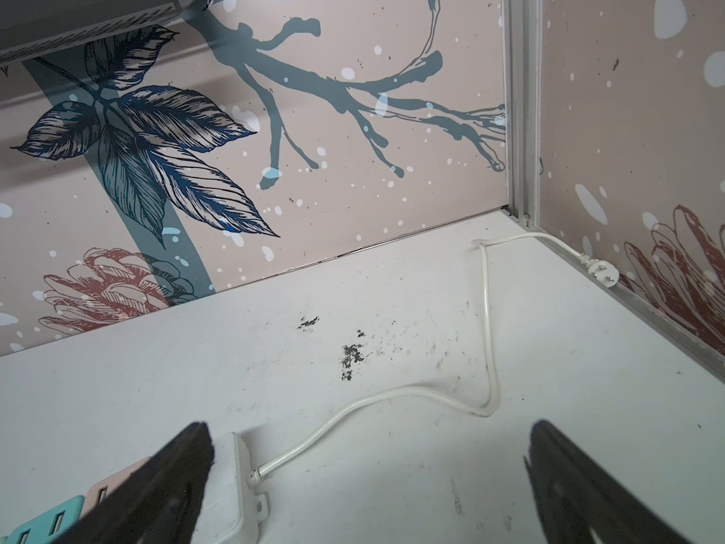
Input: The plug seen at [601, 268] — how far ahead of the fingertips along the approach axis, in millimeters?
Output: The plug seen at [601, 268] is 290 millimeters ahead.
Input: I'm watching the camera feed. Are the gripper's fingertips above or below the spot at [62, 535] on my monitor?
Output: In the picture, the gripper's fingertips are above the spot at [62, 535].
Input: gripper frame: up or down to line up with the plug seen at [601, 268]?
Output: For pointing at the plug seen at [601, 268], the required vertical shift in the end effector's frame is down.
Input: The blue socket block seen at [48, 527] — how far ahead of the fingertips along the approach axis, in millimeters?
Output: The blue socket block seen at [48, 527] is 43 millimeters ahead.
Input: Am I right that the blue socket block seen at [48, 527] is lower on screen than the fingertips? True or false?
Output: True.
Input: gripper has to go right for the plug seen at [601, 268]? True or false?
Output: True.
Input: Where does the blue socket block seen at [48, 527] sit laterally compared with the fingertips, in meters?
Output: Approximately 0.192 meters to the left.
